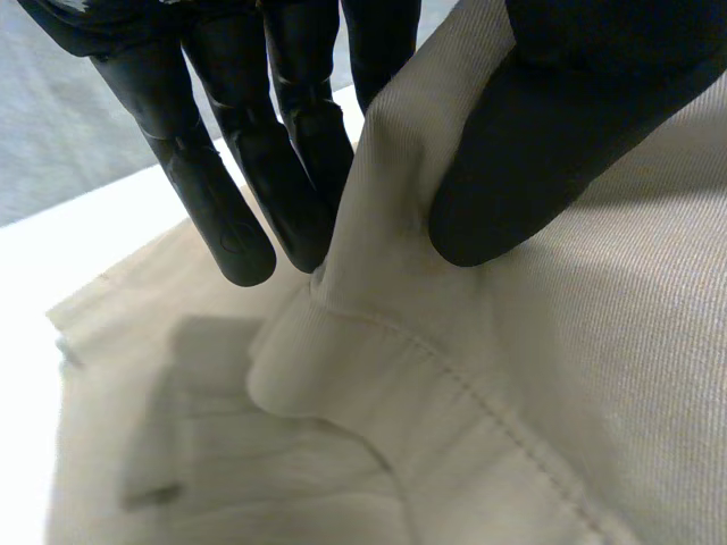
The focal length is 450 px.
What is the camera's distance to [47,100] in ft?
1.651

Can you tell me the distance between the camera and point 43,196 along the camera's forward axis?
52.0cm

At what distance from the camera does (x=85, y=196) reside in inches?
21.32

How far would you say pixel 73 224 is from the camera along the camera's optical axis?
19.10 inches

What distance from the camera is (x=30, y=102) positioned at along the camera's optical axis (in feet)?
1.618

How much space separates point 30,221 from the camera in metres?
0.498

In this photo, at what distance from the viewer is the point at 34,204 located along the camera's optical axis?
1.689 feet

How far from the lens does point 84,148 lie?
1.770 feet

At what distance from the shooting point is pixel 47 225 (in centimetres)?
48.8

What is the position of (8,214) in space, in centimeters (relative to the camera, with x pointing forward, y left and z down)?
(49.9, 40.2, -7.0)
